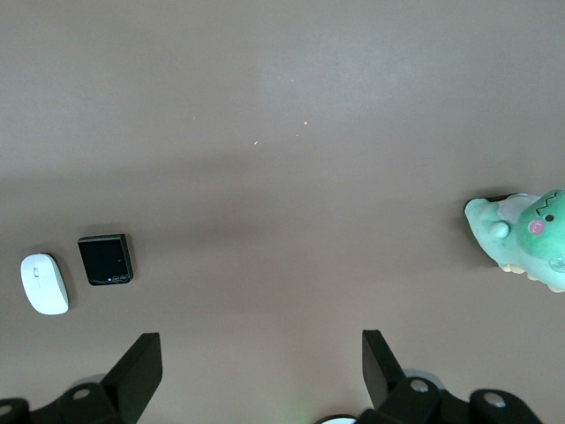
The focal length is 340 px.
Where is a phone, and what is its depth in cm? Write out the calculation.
Location: (105, 259)
Opposite edges: (101, 235), (110, 283)
Span in pixels = sqrt((110 - 101)^2 + (283 - 235)^2) = 49 px
Real span ≈ 8.3 cm
Distance = focal length * real span / span in pixels = 340 * 8.3 / 49 = 57.6 cm
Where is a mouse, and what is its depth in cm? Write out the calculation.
Location: (44, 283)
Opposite edges: (35, 254), (51, 315)
Span in pixels = sqrt((51 - 35)^2 + (315 - 254)^2) = 63 px
Real span ≈ 10.8 cm
Distance = focal length * real span / span in pixels = 340 * 10.8 / 63 = 58.3 cm
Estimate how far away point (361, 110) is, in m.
0.508
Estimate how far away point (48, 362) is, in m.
0.621
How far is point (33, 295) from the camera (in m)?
0.555
